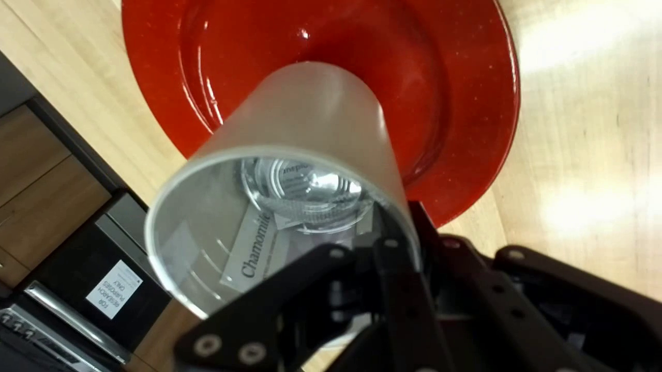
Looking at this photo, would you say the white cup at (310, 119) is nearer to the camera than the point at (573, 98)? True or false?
true
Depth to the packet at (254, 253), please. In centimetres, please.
around 19.2 centimetres
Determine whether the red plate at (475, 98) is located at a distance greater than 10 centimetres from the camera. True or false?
true
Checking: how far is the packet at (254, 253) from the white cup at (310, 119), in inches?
around 3.3 inches
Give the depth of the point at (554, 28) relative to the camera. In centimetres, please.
around 18.9 centimetres
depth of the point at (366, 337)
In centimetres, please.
around 8.8 centimetres
